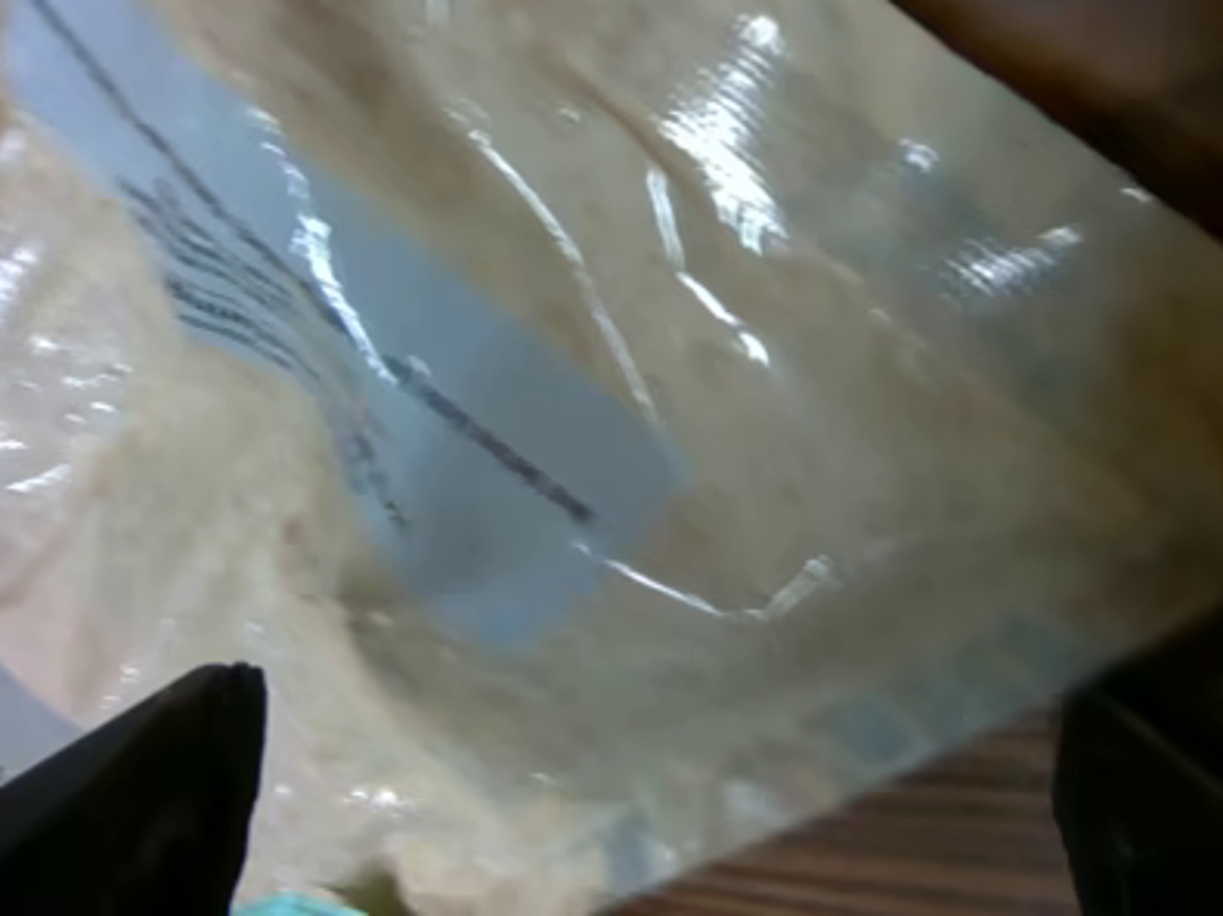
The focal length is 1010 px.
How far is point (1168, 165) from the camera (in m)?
0.078
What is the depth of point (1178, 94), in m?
0.077
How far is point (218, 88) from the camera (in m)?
0.083
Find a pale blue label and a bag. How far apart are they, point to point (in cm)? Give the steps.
Pale blue label: pixel (512, 471), depth: about 8.9 cm
Bag: pixel (462, 326), depth: about 8.3 cm
Offset across the image: about 1.3 cm
Depth offset = 8.9 - 8.3 = 0.6 cm
Total distance = sqrt(offset across the image^2 + depth offset^2) = sqrt(1.3^2 + 0.6^2) = 1.4 cm
